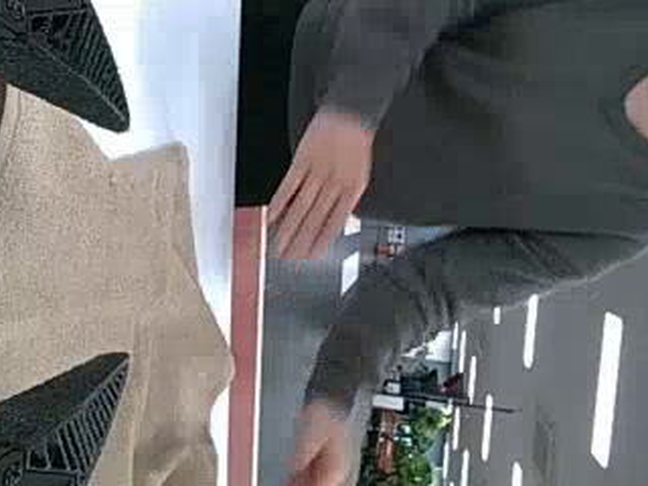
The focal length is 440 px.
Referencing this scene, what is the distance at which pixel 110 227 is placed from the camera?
32.7cm

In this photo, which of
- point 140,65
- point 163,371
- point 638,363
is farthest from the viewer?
point 638,363

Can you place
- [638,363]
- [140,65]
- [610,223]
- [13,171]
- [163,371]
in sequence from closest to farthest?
[13,171] → [140,65] → [163,371] → [610,223] → [638,363]

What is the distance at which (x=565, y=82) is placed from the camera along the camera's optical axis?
24.56 inches

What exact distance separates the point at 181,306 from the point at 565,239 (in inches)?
22.82

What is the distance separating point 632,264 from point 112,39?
161.12 inches

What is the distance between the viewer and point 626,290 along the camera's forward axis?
11.720 ft

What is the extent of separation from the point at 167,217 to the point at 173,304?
3.45 inches

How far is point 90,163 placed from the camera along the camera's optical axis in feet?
0.948

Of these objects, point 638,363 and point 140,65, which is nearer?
point 140,65

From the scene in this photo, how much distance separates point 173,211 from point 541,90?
533mm

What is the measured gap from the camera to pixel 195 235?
0.478m

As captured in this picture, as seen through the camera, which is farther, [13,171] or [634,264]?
[634,264]

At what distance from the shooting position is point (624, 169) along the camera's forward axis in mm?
649

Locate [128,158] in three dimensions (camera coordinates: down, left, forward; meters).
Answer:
(-0.070, 0.164, 0.359)

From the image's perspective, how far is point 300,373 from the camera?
4.404 m

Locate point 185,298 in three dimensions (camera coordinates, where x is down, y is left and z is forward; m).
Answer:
(0.058, 0.145, 0.451)

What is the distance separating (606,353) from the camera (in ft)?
12.400

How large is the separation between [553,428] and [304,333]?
9.862ft

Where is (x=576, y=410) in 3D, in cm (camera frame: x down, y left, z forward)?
(165.5, -248.8, 443.0)

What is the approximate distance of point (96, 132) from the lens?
1.050 ft

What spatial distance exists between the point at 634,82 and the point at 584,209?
184 mm

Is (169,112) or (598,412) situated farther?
(598,412)
